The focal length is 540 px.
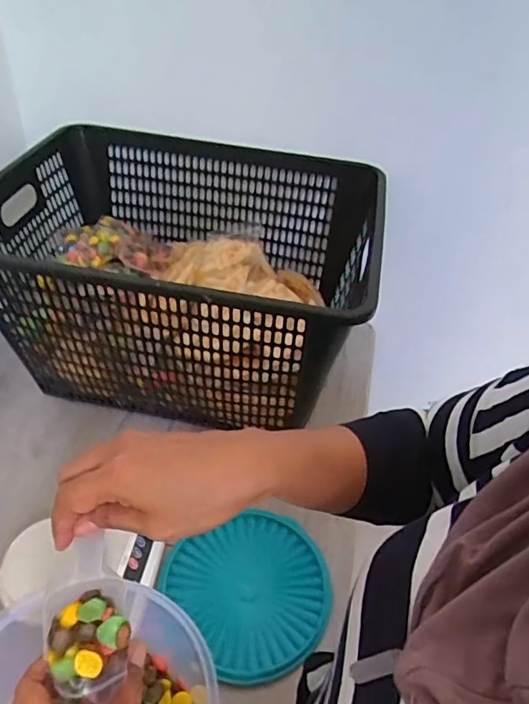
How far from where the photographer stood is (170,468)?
318 mm

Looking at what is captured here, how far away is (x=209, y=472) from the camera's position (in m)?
0.32

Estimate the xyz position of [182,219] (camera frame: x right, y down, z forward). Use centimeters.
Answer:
(-15.2, -24.6, 99.5)

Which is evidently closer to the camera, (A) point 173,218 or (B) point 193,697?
(B) point 193,697

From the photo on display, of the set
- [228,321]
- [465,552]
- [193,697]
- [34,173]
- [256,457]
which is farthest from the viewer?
[34,173]

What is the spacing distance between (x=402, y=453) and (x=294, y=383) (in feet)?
0.95

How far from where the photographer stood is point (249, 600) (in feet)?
2.17

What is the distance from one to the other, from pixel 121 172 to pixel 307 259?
1.205ft

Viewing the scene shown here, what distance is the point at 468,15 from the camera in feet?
1.44

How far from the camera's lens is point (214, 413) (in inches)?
31.48

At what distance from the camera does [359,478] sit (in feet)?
1.30

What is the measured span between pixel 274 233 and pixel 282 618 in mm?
636

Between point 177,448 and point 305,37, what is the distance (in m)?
0.41

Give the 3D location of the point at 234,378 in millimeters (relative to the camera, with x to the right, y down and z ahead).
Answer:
(-41, 35, 723)

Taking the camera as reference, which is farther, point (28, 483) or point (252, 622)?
point (28, 483)

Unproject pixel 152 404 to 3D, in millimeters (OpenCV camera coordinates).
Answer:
(-169, 79, 809)

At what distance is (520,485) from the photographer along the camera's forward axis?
0.27m

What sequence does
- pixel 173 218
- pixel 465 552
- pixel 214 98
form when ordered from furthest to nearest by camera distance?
pixel 173 218 → pixel 214 98 → pixel 465 552

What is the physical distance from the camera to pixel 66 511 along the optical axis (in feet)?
1.07

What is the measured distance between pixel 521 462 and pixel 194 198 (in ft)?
2.65

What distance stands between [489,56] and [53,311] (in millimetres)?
567

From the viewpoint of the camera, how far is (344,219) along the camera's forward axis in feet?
3.09
